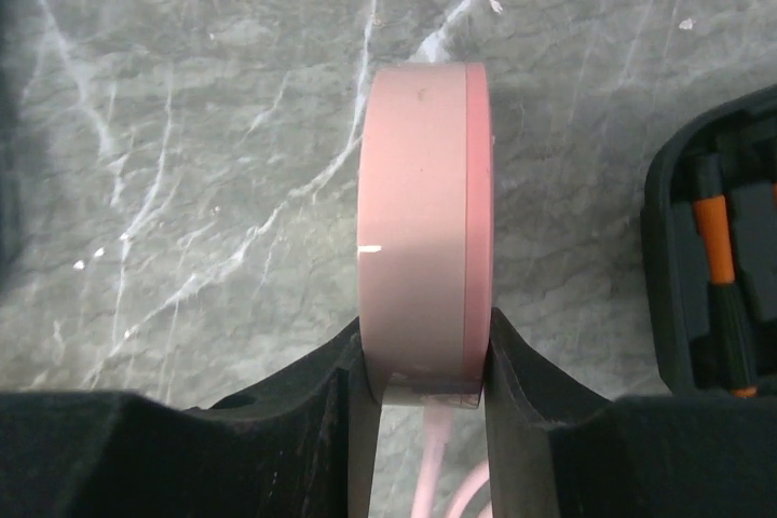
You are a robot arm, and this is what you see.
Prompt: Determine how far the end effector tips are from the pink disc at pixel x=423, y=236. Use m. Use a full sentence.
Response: The distance separating the pink disc at pixel x=423, y=236 from the fingertips is 0.053 metres.

